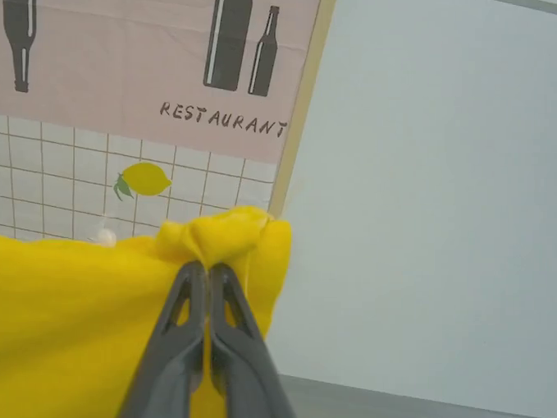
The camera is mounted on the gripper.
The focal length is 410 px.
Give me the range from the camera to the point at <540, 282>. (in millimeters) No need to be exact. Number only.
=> 871
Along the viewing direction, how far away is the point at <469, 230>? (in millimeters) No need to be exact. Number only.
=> 805
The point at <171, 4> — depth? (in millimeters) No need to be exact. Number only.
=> 488
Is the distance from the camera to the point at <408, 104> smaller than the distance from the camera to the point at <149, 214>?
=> No.
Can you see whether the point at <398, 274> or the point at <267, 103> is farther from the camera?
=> point at <398, 274>
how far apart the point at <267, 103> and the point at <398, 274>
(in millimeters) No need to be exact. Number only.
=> 449
